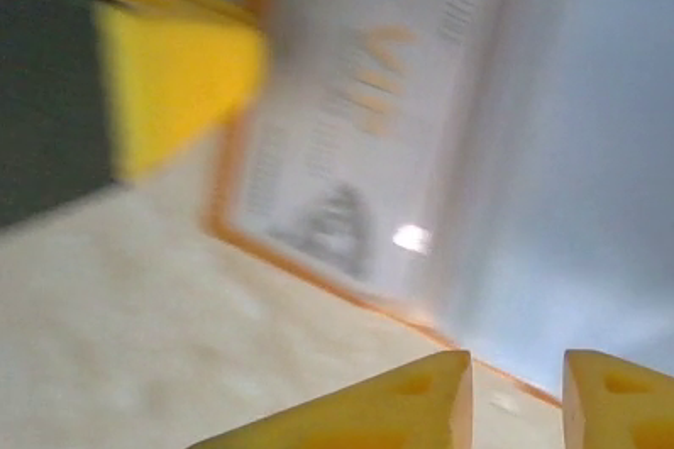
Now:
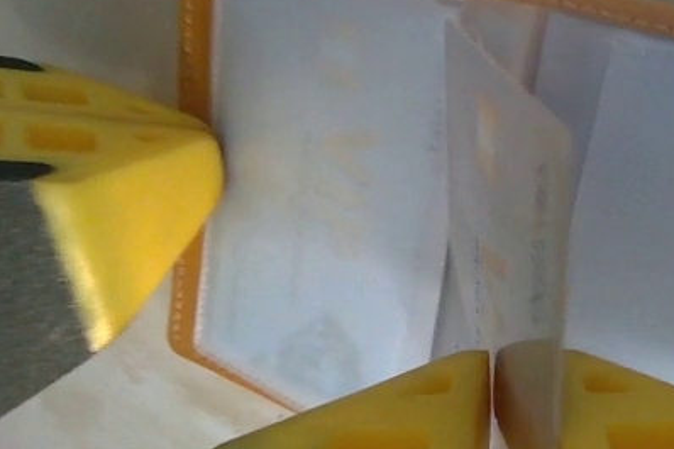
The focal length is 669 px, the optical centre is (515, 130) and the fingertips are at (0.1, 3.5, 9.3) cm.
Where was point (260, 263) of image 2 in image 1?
[295, 141]
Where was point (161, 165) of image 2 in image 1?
[212, 32]
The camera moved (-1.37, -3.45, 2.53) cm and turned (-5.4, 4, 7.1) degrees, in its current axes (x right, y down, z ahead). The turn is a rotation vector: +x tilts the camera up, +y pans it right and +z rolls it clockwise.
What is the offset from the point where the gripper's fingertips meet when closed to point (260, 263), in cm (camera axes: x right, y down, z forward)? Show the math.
Same point in image 1: (295, 141)
Lens distortion: small
Corrected for the turn = (295, 141) rotated by (5.4, -4, -7.1) degrees = (241, 108)
Parallax in y = 108 - 263 = -155 px
Pixels from centre = 108 - 130 = -22 px
Depth = (focal length * move down - pixels from centre * move ahead) / parallax = (669 * (-3.45) - (-22) * 2.53) / (-155) = (-2308.05 - (-55.66)) / (-155) = -2252.39 / (-155) = 14.5 cm
Right of the camera = (x - centre x) * depth / focal length = (260 - 515) * 14.5 / 669 = -5.5 cm
Down from the camera = (y - centre y) * depth / focal length = (263 - 130) * 14.5 / 669 = 2.9 cm
From the fingertips = (right, down, depth) - fingertips = (-5.5, 2.9, 14.5) - (0.1, 3.5, 9.3) = (-5.6, -0.6, 5.2) cm
Would closing now pinch that exact spot? no
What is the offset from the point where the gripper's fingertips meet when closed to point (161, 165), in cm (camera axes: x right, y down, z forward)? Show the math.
Same point in image 1: (212, 32)
Lens distortion: small
Corrected for the turn = (212, 32) rotated by (5.4, -4, -7.1) degrees = (134, 5)
Parallax in y = 5 - 165 = -160 px
Pixels from centre = 5 - 130 = -125 px
Depth = (focal length * move down - pixels from centre * move ahead) / parallax = (669 * (-3.45) - (-125) * 2.53) / (-160) = (-2308.05 - (-316.25)) / (-160) = -1991.8 / (-160) = 12.4 cm
Right of the camera = (x - centre x) * depth / focal length = (161 - 515) * 12.4 / 669 = -6.6 cm
Down from the camera = (y - centre y) * depth / focal length = (165 - 130) * 12.4 / 669 = 0.6 cm
From the fingertips = (right, down, depth) - fingertips = (-6.6, 0.6, 12.4) - (0.1, 3.5, 9.3) = (-6.7, -2.9, 3.1) cm
Would closing now pinch that exact spot? no
